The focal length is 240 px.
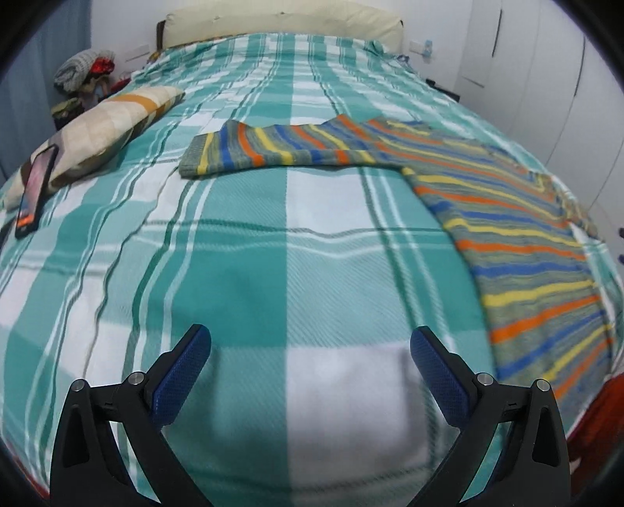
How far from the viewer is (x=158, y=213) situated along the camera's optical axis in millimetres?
176

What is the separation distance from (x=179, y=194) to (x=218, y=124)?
161 millimetres

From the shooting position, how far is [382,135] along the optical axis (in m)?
0.299

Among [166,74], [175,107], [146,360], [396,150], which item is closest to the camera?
[146,360]

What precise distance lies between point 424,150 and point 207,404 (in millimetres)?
365

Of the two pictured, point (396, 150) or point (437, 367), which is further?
point (396, 150)

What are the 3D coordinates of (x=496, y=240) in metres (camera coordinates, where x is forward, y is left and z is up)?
(0.181, -0.181, 0.019)

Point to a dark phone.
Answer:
(35,191)

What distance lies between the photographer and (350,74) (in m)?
0.772

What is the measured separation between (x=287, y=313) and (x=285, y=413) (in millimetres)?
56

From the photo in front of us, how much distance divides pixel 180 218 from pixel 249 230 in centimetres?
6.1

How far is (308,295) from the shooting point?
0.145 m

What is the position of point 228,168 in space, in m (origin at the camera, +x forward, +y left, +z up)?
(0.207, 0.074, 0.086)

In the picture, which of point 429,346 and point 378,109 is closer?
point 429,346

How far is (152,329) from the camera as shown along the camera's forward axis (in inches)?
4.60

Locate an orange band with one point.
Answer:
[138,100]

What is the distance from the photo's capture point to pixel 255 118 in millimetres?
308

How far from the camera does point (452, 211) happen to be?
0.192 metres

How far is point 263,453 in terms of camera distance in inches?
3.39
